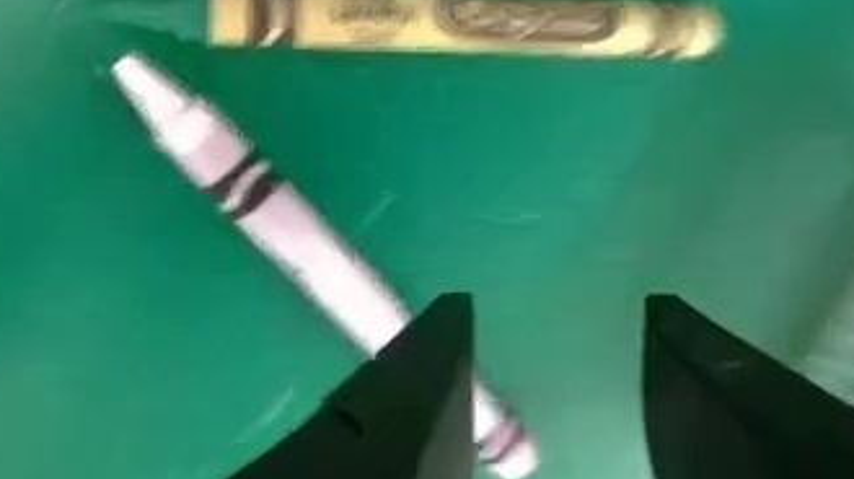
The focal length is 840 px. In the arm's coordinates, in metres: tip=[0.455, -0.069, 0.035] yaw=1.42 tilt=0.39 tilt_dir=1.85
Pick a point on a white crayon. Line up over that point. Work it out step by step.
White crayon: at (293, 236)
Going straight down, the gripper lands at: (484, 268)
Gap right in the image ≈ -0.031 m
Gap up in the image ≈ 0.008 m
Image right, in the arm's axes = (cos(yaw), sin(yaw)) = (cos(1.42), sin(1.42)) = (0.150, 0.989)
Image up, in the arm's axes = (-sin(yaw), cos(yaw)) = (-0.989, 0.150)
Move = gap right * image right + gap up * image up = -0.031 * (0.150, 0.989) + 0.008 * (-0.989, 0.150) = (-0.013, -0.029) m
Goal = tip + move = (0.455, -0.069) + (-0.013, -0.029) = (0.442, -0.098) m
Length of the move = sqrt((-0.013)^2 + (-0.029)^2) = 0.032 m
Lined up to begin with (within 0.02 m)? 0.032 >= 0.02, so no
